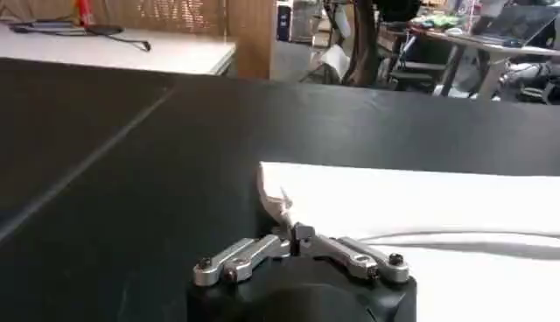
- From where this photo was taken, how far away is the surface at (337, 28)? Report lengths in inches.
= 138.8
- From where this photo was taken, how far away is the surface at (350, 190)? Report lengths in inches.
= 10.8
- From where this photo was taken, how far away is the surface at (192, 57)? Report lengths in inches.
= 31.5
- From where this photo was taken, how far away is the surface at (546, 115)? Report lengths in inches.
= 20.6
